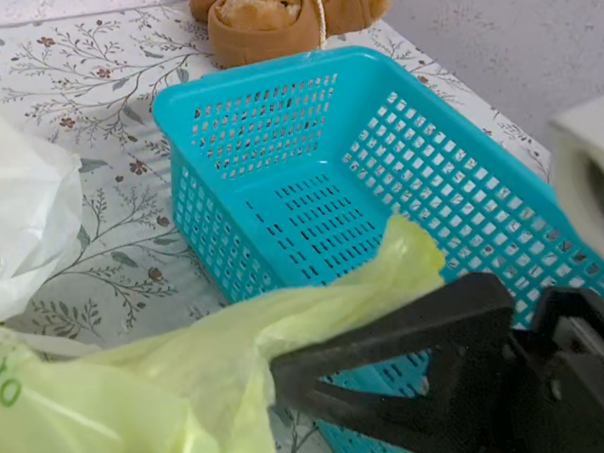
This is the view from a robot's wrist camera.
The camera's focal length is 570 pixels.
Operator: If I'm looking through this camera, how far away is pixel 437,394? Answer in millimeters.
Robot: Around 207 millimeters
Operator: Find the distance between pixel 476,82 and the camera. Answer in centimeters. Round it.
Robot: Around 86 centimeters
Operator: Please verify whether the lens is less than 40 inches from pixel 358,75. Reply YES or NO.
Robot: YES
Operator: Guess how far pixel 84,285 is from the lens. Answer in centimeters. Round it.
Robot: Around 39 centimeters
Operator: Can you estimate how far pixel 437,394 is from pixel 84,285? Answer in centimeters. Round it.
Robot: Around 27 centimeters
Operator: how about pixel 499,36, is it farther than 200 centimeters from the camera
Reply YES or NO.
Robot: NO
